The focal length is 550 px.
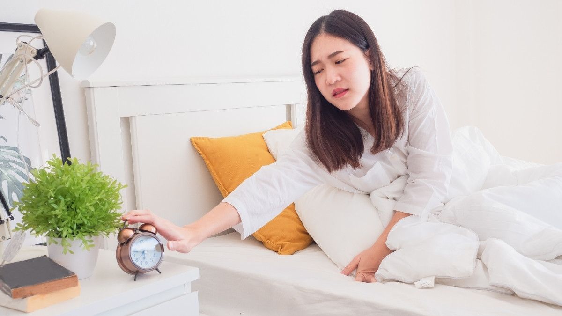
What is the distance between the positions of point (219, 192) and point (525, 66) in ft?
7.78

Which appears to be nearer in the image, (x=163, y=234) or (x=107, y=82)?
(x=163, y=234)

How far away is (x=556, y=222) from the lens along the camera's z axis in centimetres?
139

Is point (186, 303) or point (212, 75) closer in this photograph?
point (186, 303)

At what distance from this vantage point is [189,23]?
1.90m

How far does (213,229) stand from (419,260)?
50 centimetres

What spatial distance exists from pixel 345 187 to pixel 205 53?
723 millimetres

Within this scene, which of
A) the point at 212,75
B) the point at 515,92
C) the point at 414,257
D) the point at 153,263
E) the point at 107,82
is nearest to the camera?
the point at 153,263

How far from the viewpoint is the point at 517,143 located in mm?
3488

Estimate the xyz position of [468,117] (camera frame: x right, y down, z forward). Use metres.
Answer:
(1.25, -0.27, 3.65)

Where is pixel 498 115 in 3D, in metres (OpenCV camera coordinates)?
(1.41, -0.28, 3.57)

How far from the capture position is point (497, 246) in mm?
1223

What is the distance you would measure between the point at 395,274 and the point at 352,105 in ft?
1.56

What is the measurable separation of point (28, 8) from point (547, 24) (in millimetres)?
2933

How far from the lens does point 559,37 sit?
3.25 metres

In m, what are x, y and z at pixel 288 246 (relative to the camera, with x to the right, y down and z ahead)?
(0.02, 0.27, 1.71)

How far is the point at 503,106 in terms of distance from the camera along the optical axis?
354 centimetres

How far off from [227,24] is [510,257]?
1.32 metres

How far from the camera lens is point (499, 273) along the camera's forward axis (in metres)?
1.16

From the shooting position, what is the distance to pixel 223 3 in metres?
2.02

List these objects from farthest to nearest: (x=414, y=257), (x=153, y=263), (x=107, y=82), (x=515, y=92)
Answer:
(x=515, y=92) → (x=107, y=82) → (x=414, y=257) → (x=153, y=263)

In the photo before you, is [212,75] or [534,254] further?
[212,75]

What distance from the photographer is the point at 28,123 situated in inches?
57.4
